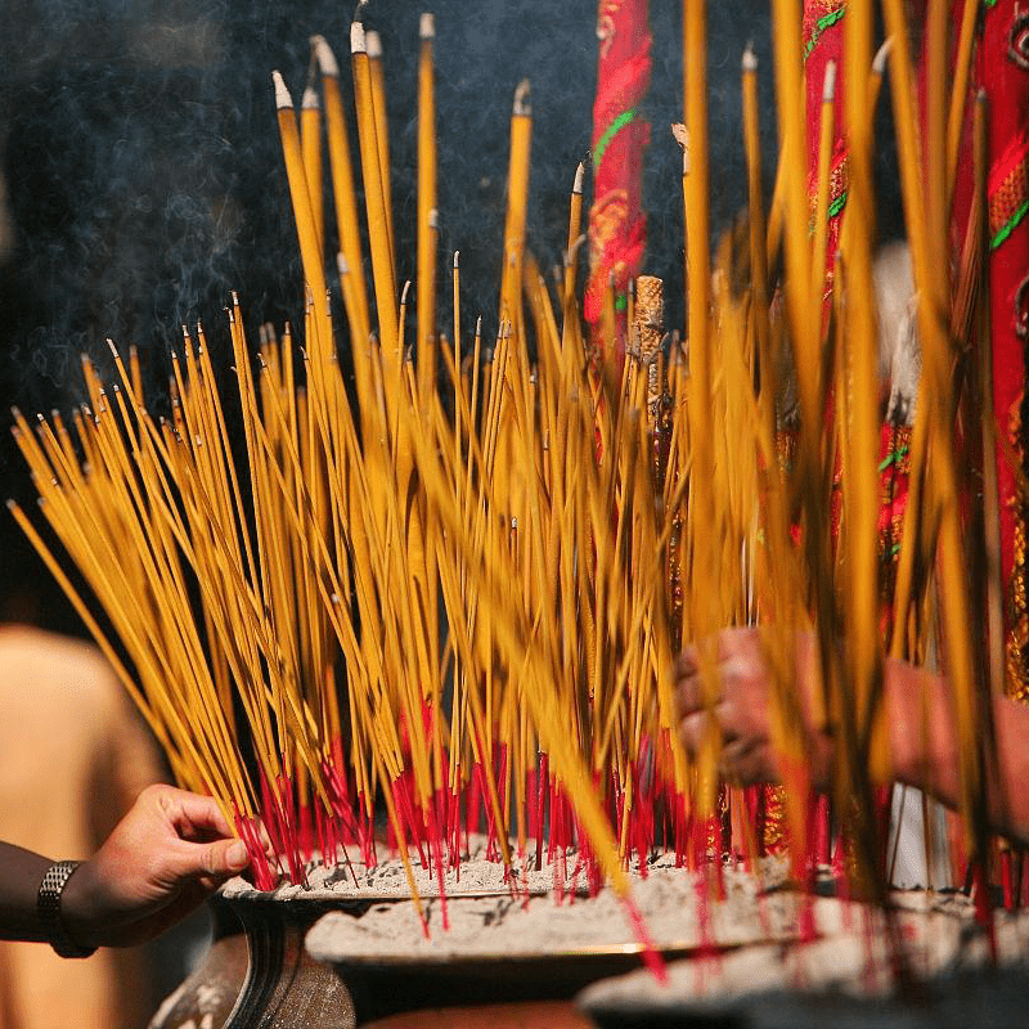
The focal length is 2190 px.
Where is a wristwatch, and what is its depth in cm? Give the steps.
Pixel: (55, 911)
Endpoints: (52, 865), (64, 957)
Size in the image = √((64 - 52)² + (957 - 865)²) = 93 px
Real size ≈ 5.2 cm
Distance = focal length × real size / size in the image = 2190 × 5.2 / 93 = 122.5 cm
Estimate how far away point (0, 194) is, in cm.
137.1
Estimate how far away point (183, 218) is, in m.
1.377
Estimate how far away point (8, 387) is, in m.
1.372
